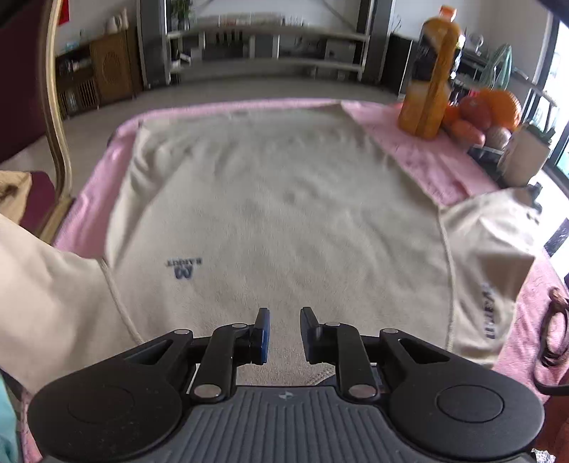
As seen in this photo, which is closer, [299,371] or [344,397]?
[344,397]

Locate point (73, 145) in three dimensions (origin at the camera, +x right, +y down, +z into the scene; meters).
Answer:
(-1.327, -0.650, 1.141)

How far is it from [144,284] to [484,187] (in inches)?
20.45

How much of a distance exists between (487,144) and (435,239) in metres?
0.37

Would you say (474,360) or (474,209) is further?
(474,209)

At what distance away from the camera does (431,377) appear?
6.0 cm

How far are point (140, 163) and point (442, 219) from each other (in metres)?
0.42

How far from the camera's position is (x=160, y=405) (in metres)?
0.05

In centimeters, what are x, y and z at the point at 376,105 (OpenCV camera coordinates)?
(20.4, -33.6, 52.3)

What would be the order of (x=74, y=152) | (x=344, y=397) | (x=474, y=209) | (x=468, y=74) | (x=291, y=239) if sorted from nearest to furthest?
(x=344, y=397), (x=291, y=239), (x=474, y=209), (x=74, y=152), (x=468, y=74)

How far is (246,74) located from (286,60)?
0.37 metres

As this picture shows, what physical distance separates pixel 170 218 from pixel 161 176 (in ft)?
0.29

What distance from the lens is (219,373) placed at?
6.7 centimetres

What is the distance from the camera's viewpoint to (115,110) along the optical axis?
1.45 meters

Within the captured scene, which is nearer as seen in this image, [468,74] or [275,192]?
[275,192]

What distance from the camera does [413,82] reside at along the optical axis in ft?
1.26

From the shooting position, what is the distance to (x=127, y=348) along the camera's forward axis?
0.553 feet

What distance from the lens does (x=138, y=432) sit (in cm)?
4.0

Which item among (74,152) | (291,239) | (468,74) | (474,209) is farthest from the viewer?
(468,74)

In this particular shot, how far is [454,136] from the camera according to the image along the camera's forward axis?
1.375 ft

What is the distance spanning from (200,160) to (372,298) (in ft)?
0.89

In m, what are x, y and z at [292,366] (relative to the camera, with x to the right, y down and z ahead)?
(0.003, 0.082, 0.176)

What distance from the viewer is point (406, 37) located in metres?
1.47
